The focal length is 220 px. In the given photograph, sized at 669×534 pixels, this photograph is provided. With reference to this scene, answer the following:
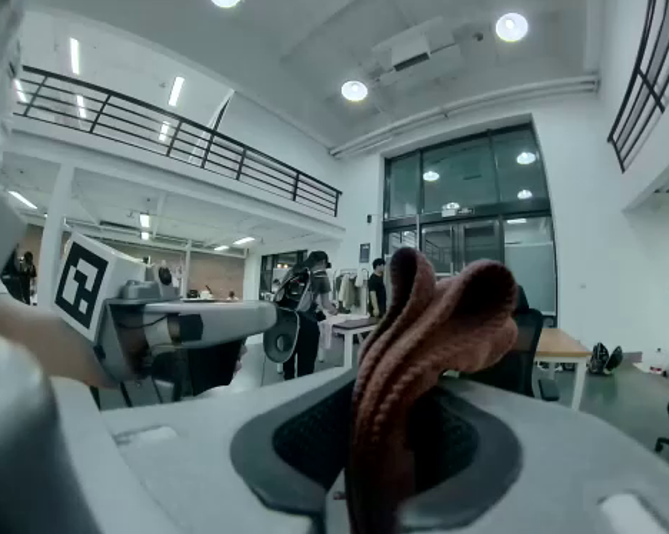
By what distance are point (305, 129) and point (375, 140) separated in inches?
67.87

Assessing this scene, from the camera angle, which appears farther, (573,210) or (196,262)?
(196,262)

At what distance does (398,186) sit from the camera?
489.3cm

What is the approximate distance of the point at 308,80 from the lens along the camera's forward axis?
3.847 meters

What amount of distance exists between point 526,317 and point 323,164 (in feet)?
17.970

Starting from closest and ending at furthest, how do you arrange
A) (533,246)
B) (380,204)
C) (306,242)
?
(533,246) → (380,204) → (306,242)

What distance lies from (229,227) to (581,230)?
7.017 m

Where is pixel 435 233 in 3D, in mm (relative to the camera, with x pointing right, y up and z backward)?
(2029, 692, -4044)

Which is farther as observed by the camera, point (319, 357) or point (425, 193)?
point (425, 193)

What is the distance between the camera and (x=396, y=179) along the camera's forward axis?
493.5 cm

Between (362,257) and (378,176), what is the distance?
2.006 meters

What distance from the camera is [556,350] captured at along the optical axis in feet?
2.630

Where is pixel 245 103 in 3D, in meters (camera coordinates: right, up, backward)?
(-2.011, 3.347, -3.878)

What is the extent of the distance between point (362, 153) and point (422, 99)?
6.672 ft

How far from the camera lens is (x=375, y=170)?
495.8 cm

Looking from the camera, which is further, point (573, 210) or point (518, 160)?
point (518, 160)

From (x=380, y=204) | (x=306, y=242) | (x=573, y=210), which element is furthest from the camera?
(x=306, y=242)

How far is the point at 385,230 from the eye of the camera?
4910mm

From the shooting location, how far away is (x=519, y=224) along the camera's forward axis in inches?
114.15

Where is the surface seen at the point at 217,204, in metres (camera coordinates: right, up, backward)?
(-2.008, 1.030, -3.541)

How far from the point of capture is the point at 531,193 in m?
2.768

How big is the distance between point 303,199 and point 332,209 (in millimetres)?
915

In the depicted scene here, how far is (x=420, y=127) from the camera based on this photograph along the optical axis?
13.644ft
